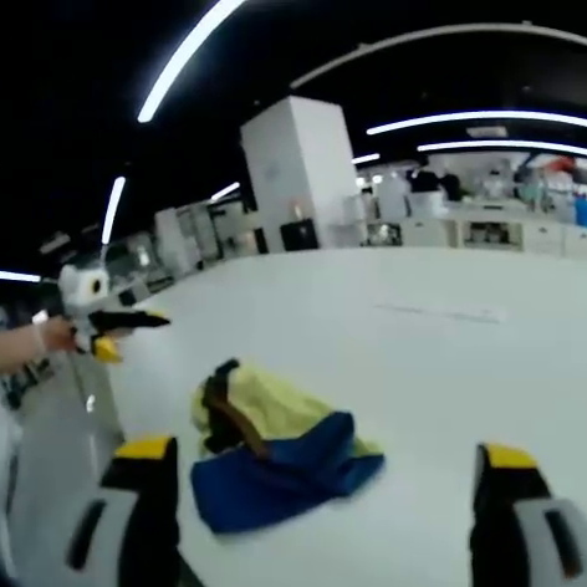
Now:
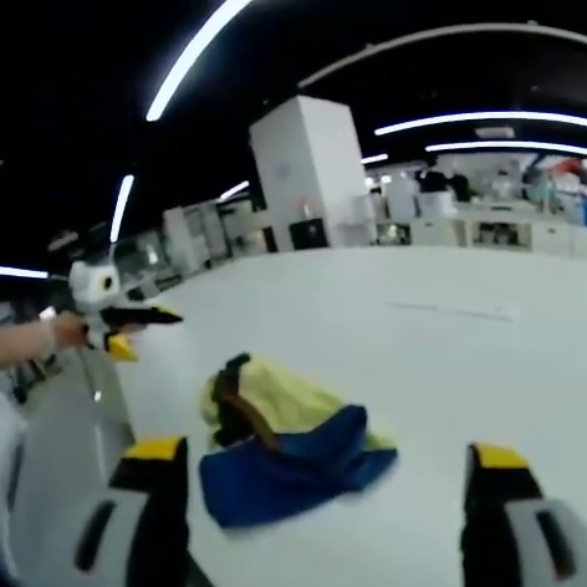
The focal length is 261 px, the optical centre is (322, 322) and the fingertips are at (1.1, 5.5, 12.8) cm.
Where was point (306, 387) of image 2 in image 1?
[294, 393]
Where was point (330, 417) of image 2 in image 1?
[318, 423]
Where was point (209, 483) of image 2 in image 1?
[201, 489]
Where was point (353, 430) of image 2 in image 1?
[341, 437]
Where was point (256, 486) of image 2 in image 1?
[247, 492]
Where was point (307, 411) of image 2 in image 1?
[296, 417]
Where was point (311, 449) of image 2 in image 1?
[300, 456]
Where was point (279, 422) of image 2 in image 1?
[267, 428]
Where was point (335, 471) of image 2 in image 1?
[323, 478]
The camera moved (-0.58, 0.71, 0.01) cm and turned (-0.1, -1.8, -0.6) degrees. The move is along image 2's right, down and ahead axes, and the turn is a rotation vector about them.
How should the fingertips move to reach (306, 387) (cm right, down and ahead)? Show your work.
Same point in image 1: (294, 393)
Lens distortion: small
Without the rotation = (294, 393) rotated by (0.1, 1.8, 0.6) degrees = (302, 392)
Shift in y = 392 - 387 = 5 px, too small to triangulate
Depth ≈ 31.7 cm
Right of the camera ≈ -1.9 cm
Down from the camera ≈ 8.1 cm
From the fingertips = (right, down, depth) - fingertips = (-1.9, 8.1, 31.7) - (1.1, 5.5, 12.8) = (-3.0, 2.6, 18.9) cm
Between the fingers? no
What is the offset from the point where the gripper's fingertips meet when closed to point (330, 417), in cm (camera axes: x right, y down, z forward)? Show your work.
Same point in image 1: (318, 423)
Lens distortion: small
Without the rotation = (318, 423) rotated by (0.1, 1.8, 0.6) degrees = (325, 422)
Shift in x = 325 - 330 = -5 px, too small to triangulate
Depth ≈ 27.6 cm
Right of the camera ≈ 0.9 cm
Down from the camera ≈ 10.5 cm
From the fingertips = (right, down, depth) - fingertips = (0.9, 10.5, 27.6) - (1.1, 5.5, 12.8) = (-0.2, 5.0, 14.8) cm
Between the fingers? no
